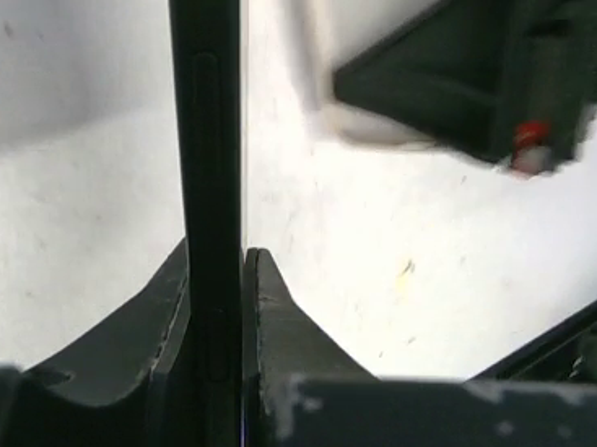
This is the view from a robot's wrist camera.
nearer to lens (the spot at (x=381, y=184) / the spot at (x=117, y=7)) = The spot at (x=117, y=7)
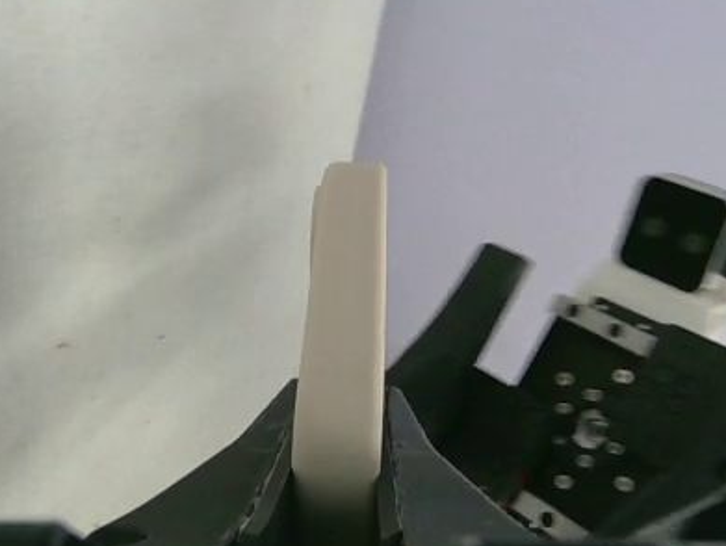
nearer to lens (the spot at (x=288, y=216) / the spot at (x=117, y=246)) = The spot at (x=117, y=246)
